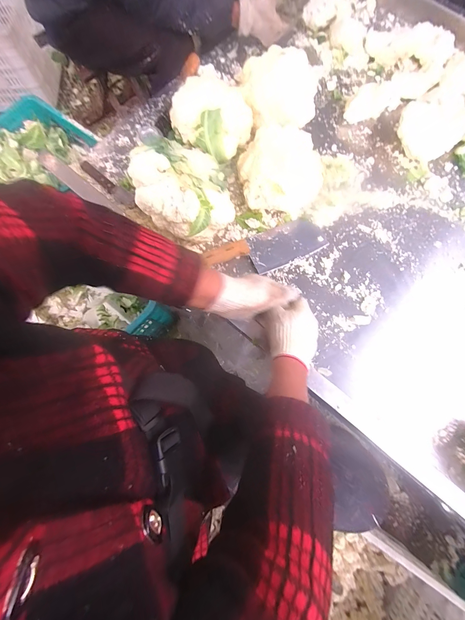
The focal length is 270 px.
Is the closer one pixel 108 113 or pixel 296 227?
pixel 296 227

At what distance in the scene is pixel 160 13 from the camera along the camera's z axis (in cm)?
58.5

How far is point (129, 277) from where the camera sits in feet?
1.13

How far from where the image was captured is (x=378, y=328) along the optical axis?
1.796 ft

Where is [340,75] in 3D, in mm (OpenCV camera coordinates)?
(293, -636, 724)

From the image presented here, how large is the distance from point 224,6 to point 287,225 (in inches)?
19.68

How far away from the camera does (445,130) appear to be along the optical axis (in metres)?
0.65

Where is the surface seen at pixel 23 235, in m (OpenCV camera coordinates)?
(-0.173, -0.061, 0.220)

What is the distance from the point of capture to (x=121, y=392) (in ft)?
0.69

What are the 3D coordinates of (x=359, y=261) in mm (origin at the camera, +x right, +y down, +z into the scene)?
(282, -107, 591)

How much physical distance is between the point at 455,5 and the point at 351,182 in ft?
1.99

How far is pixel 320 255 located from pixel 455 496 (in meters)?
0.48

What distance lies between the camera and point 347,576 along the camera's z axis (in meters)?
0.69

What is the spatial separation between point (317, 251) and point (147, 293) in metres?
0.39

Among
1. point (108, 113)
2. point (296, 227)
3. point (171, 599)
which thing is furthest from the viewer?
point (108, 113)

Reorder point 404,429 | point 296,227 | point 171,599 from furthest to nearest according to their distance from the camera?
1. point 296,227
2. point 404,429
3. point 171,599

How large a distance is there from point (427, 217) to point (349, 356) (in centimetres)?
39.4

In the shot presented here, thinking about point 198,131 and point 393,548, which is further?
point 393,548

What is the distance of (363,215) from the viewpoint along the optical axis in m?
0.62

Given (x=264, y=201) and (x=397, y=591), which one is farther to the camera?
(x=397, y=591)

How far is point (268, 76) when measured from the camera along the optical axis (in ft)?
1.84

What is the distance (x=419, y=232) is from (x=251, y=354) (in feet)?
1.58

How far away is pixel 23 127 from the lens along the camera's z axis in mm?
764
